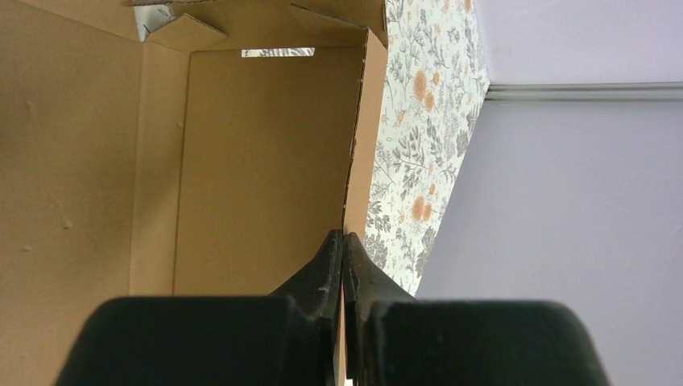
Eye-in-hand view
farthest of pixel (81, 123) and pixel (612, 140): Pixel (612, 140).
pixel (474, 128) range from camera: 768 mm.
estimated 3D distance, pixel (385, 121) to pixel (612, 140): 486 mm.
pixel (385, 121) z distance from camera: 420 mm.
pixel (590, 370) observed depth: 30 mm.
